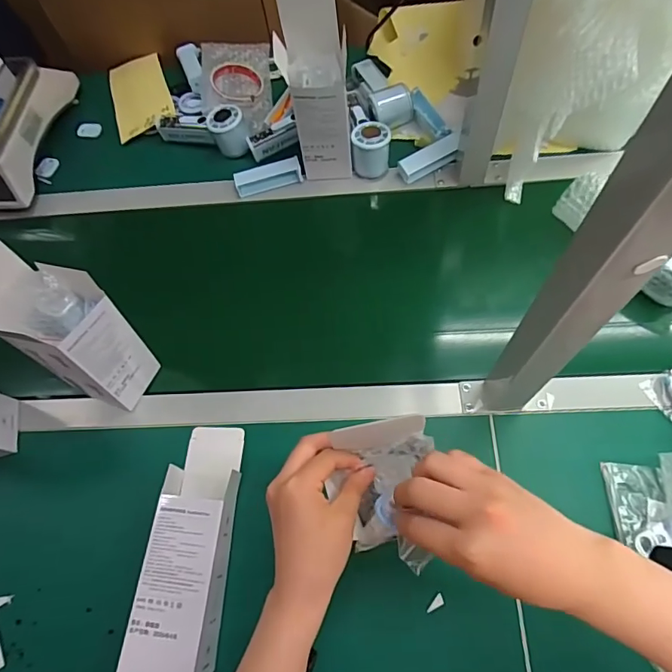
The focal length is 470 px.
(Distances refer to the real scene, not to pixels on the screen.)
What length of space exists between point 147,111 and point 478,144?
0.552 metres

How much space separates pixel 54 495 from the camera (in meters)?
0.570

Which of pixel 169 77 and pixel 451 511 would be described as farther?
pixel 169 77

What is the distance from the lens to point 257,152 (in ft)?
2.386

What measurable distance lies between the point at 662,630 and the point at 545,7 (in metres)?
0.538

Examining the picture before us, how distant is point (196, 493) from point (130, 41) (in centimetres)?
78.7

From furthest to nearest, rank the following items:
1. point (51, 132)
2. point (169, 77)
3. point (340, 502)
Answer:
point (169, 77), point (51, 132), point (340, 502)

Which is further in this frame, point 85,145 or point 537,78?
point 85,145

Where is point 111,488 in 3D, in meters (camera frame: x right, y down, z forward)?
(-0.270, 0.184, 0.563)

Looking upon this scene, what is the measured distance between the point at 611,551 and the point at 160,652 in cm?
39.1

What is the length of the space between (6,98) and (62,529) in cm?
62.9

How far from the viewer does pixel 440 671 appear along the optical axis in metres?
0.482

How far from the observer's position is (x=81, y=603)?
1.687 ft

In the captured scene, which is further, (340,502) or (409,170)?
(409,170)

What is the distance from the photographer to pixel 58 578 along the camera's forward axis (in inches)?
20.85

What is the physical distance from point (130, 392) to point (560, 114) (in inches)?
24.33

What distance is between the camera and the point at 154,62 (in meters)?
0.802

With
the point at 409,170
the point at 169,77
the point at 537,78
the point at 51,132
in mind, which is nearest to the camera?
the point at 537,78

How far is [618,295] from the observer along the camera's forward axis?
0.303m

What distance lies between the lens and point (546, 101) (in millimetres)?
561

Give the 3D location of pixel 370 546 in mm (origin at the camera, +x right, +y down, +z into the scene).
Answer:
(26, 161, 358)

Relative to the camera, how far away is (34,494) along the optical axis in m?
0.572

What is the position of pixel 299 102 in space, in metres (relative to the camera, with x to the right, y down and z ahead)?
(-0.046, -0.296, 0.593)
